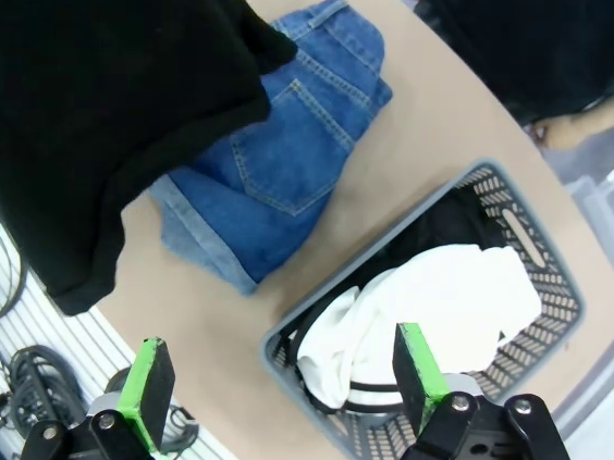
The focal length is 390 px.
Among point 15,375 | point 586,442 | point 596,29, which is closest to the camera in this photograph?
point 596,29

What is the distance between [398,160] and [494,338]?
0.247m

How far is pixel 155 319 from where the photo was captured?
48.0cm

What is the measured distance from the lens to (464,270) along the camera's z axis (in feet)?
1.140

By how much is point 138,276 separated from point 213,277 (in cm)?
10.2

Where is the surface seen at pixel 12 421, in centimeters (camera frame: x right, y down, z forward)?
(-60.4, 38.9, 58.0)

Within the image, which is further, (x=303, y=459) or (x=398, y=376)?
(x=303, y=459)

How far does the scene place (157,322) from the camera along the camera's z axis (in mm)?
480

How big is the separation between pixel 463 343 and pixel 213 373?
12.26 inches

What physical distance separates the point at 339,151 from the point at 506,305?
9.63 inches

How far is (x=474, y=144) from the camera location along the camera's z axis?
1.589 ft

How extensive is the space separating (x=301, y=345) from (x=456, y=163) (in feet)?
1.005

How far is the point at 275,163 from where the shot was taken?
1.475 ft

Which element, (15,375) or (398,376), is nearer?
(398,376)

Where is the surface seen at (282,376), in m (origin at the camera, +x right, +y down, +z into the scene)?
(-0.023, 0.140, 0.360)

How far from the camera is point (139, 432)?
0.096m

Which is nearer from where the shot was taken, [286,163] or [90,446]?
[90,446]

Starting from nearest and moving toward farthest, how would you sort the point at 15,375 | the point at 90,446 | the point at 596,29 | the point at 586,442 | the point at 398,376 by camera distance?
the point at 90,446 < the point at 398,376 < the point at 596,29 < the point at 15,375 < the point at 586,442

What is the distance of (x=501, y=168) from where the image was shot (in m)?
0.358

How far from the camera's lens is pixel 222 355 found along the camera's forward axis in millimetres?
480

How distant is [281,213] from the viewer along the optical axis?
17.69 inches

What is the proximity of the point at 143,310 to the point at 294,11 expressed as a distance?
43.2cm

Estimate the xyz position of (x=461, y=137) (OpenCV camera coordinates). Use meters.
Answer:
(0.201, -0.122, 0.484)
